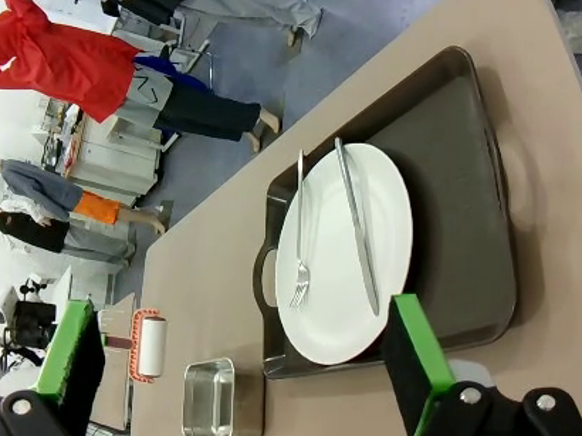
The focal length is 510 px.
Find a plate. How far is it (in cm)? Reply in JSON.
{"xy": [334, 325], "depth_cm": 56.3}
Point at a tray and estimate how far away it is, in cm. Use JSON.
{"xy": [432, 127], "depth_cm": 51.9}
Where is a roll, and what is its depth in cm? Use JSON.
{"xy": [152, 347], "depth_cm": 86.7}
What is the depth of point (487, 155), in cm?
44.2
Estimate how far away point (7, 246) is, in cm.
493.7
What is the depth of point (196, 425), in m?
0.77
